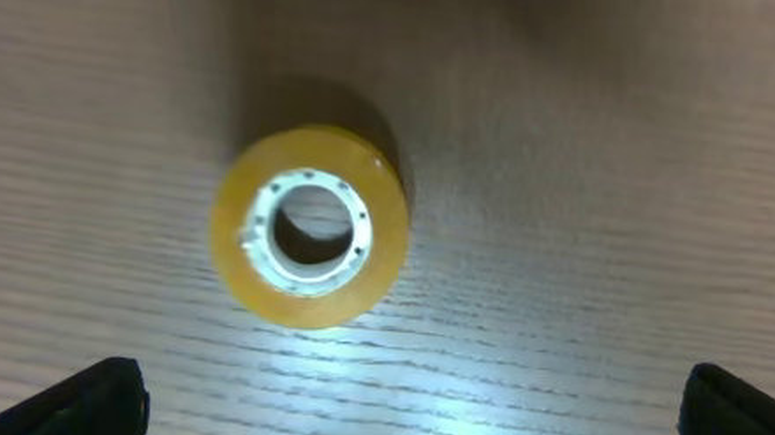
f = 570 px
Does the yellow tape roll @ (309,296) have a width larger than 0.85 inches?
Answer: Yep
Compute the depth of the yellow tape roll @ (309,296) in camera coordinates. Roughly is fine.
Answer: 6 inches
